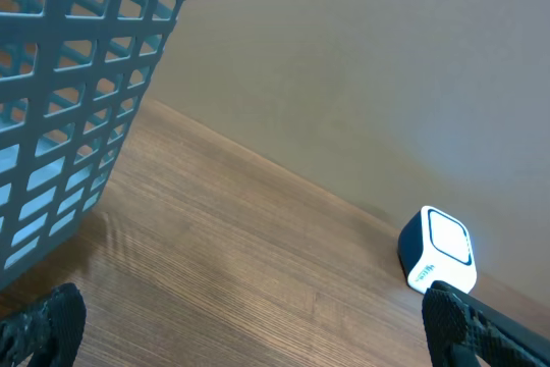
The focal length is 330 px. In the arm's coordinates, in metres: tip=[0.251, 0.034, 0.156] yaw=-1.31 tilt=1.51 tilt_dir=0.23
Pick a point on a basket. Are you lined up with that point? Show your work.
Basket: pixel (21, 134)
Going straight down, the gripper lands: below the image
Gap right in the image ~ -0.100 m
Gap up in the image ~ 0.066 m
Image right, in the arm's axes = (cos(yaw), sin(yaw)) = (cos(-1.31), sin(-1.31)) = (0.258, -0.966)
Image up, in the arm's axes = (-sin(yaw), cos(yaw)) = (0.966, 0.258)
Move = gap right * image right + gap up * image up = -0.100 * (0.258, -0.966) + 0.066 * (0.966, 0.258) = (0.038, 0.114) m
Target = tip + move = (0.251, 0.034) + (0.038, 0.114) = (0.289, 0.148) m
Distance to move = sqrt(0.038**2 + 0.114**2) = 0.120 m
Lined up (within 0.02 m)? 0.120 >= 0.02, so no
